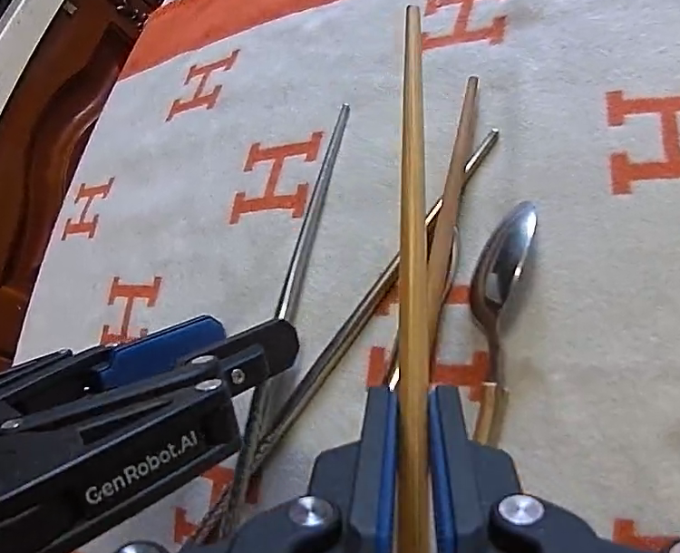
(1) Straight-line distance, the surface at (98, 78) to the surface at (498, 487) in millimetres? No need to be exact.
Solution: 569
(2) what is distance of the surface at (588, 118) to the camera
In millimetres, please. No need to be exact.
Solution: 184
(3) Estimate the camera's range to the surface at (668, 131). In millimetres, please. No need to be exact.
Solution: 164
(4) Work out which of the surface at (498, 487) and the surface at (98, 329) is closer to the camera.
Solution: surface at (498, 487)
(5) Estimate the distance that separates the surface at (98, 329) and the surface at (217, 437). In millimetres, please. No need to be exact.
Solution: 195
